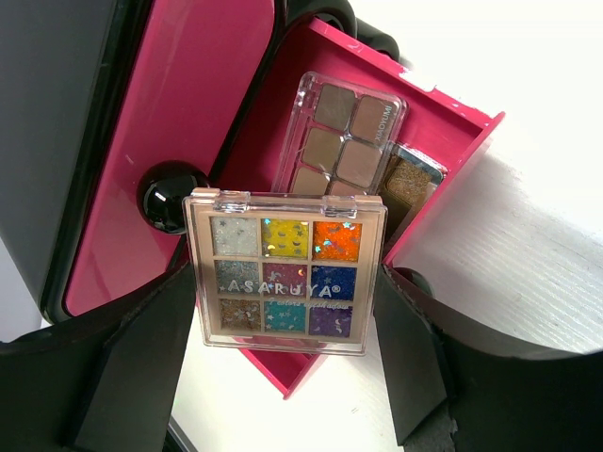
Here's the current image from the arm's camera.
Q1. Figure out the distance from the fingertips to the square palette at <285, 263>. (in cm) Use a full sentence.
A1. Measured at the fingertips, my distance to the square palette at <285, 263> is 0.9 cm.

